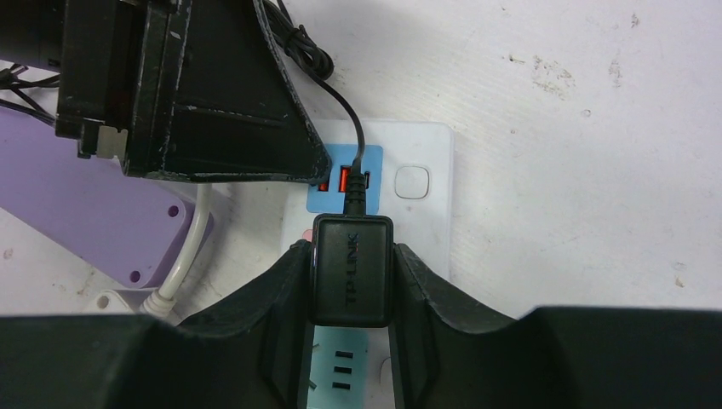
Query: Looking from the bottom of the picture upward, is the black plug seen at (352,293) seen earlier than the white power strip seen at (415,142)?
Result: yes
Query: With y measured upward from the image's bottom edge, is the y of the black plug less than the y of the white power strip?
Result: yes
